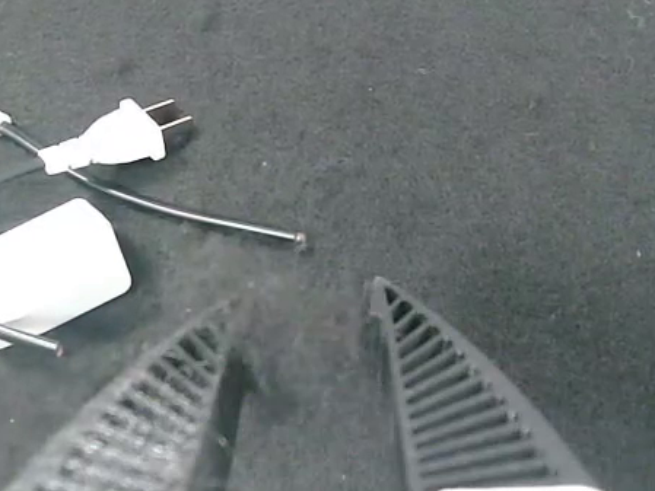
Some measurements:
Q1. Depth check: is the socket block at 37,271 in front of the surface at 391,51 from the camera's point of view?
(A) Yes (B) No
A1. A

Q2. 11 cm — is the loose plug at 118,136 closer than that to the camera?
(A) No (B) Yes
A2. A

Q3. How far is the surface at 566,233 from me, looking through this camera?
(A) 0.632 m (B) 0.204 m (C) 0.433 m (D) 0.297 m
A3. B

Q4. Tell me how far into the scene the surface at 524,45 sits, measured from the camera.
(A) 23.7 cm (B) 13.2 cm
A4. A

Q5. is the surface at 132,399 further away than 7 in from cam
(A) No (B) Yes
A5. A

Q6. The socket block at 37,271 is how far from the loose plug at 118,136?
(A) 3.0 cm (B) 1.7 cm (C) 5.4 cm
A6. C

